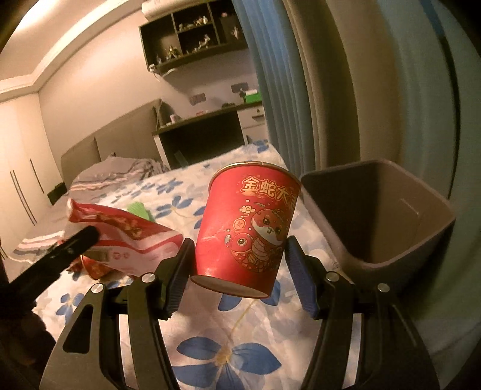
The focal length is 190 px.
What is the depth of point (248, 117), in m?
1.329
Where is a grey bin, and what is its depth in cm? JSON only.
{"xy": [381, 220], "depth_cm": 33.1}
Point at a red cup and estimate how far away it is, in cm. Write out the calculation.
Location: (252, 196)
Endpoints: (203, 216), (285, 239)
Size in the image = sqrt((285 - 203)**2 + (239 - 216)**2) = 85 px
True size ~ 5.4 cm
Depth = focal length * true size / size in the image = 190 * 5.4 / 85 = 12.1 cm
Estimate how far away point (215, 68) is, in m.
1.567
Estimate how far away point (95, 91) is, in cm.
146.7
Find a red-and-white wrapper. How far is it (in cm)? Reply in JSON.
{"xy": [132, 244], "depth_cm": 16.0}
